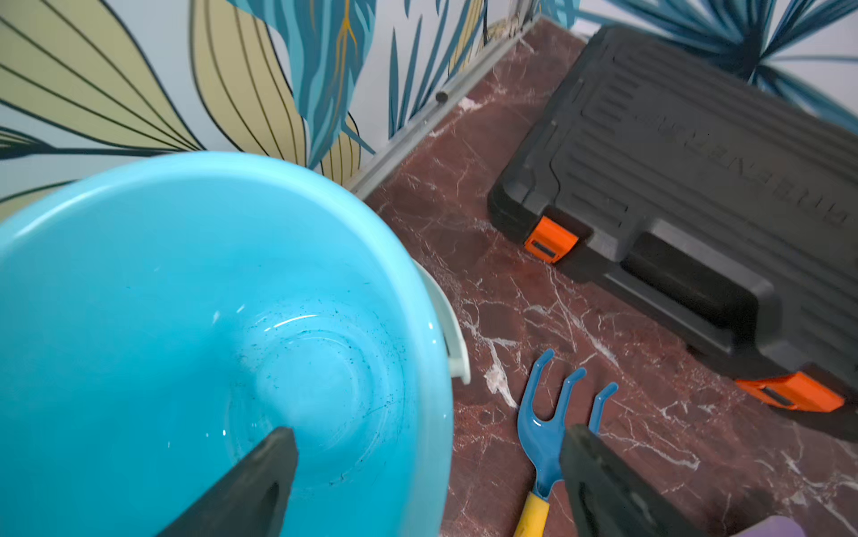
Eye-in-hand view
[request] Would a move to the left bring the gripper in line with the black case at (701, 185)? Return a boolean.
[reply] false
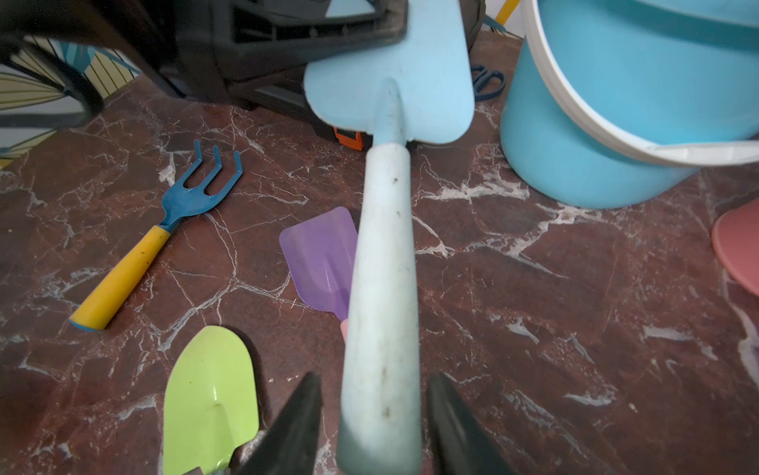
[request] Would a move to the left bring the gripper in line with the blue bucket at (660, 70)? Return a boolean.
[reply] false
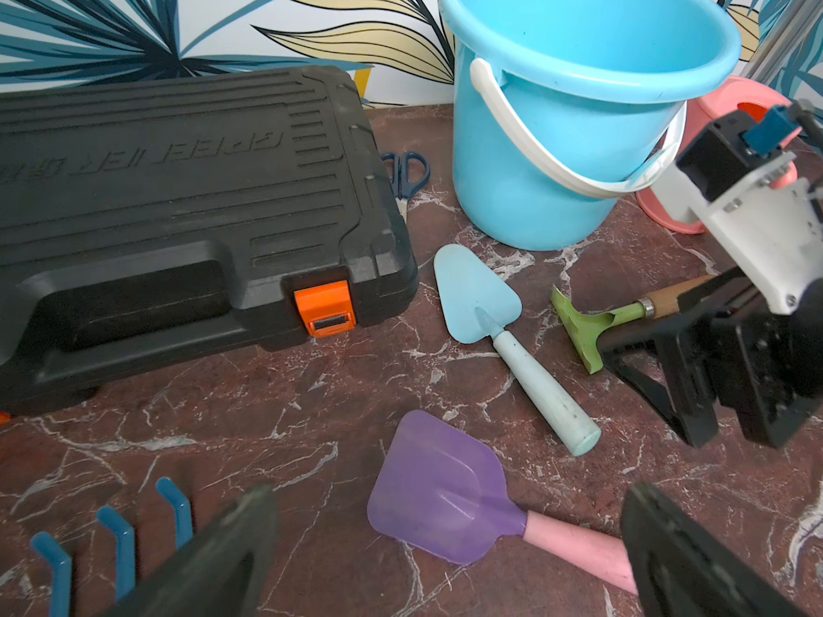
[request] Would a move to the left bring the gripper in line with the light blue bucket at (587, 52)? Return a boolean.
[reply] false
